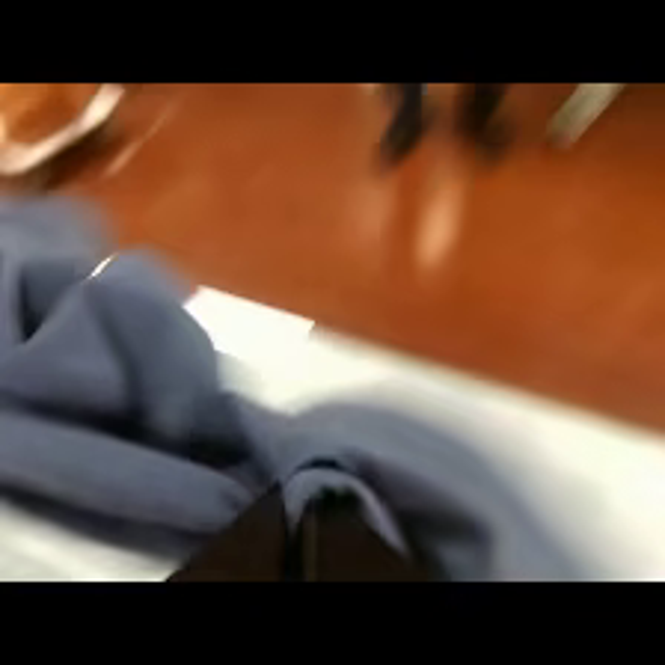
The range from the camera to the point at (x=399, y=559) is 14.2cm.
Looking through the camera, the point at (x=221, y=556) is about 14.1cm away.
The point at (x=336, y=529) has a depth from the camera of 15.8cm.
